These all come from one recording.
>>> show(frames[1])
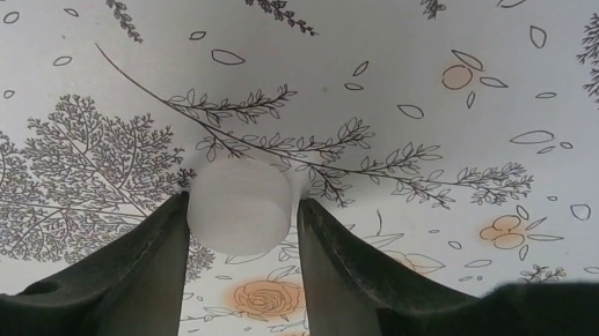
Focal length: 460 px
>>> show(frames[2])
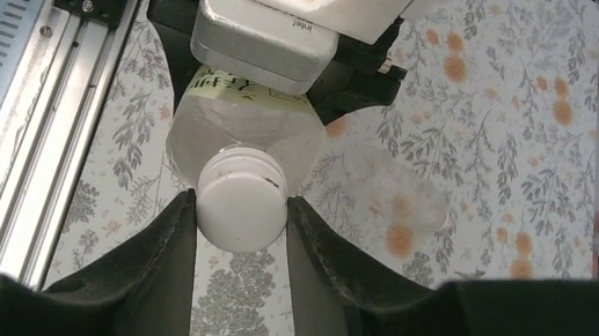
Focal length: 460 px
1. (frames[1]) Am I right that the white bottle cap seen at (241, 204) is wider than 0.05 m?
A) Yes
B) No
B
